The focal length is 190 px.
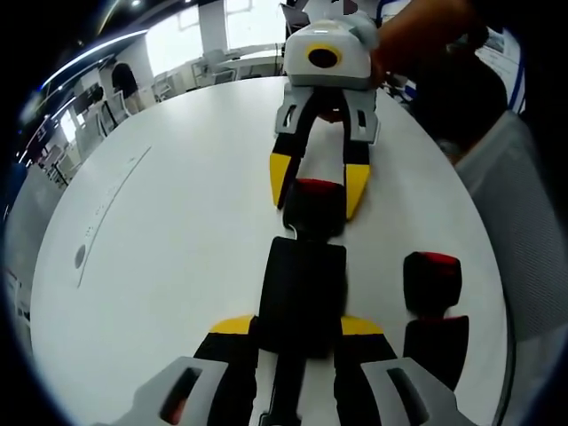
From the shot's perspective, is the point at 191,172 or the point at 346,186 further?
the point at 191,172

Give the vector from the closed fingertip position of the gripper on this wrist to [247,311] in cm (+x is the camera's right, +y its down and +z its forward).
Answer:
(-3.6, 0.3, 0.8)

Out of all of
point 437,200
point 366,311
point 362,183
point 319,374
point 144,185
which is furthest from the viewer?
point 144,185

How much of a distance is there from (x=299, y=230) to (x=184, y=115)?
0.430 metres

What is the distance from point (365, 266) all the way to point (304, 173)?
11.6 centimetres

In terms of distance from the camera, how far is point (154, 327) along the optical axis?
0.111 meters

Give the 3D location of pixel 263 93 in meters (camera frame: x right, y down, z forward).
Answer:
(-0.071, -0.329, 0.375)

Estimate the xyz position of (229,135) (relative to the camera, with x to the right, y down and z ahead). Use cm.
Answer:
(-9.7, -14.2, 25.5)

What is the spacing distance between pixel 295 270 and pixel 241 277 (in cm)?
4.9

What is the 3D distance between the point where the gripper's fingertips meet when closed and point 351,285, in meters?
0.048

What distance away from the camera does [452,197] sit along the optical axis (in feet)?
0.599

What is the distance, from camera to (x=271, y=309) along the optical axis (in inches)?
4.04

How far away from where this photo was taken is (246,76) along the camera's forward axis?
68.39 inches

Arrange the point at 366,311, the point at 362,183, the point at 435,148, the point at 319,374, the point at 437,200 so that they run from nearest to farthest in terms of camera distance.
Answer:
the point at 319,374 < the point at 366,311 < the point at 362,183 < the point at 437,200 < the point at 435,148

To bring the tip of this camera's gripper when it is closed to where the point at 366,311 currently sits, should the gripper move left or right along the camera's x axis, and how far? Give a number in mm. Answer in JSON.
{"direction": "right", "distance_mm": 52}

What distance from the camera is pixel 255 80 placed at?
1.581ft

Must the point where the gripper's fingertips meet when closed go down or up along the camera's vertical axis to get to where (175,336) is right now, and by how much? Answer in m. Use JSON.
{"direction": "down", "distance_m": 0.029}

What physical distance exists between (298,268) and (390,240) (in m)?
0.095

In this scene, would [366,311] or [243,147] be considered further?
[243,147]

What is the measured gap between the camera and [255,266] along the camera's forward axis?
143mm

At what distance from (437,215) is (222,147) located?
290 millimetres

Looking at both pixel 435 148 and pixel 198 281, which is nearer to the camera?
pixel 198 281

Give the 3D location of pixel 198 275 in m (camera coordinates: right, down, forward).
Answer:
(-0.078, 0.041, 0.139)

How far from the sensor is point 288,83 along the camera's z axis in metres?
0.155

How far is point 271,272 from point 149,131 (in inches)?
19.08

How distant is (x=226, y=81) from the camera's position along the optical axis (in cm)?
161.1

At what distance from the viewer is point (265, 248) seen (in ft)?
0.500
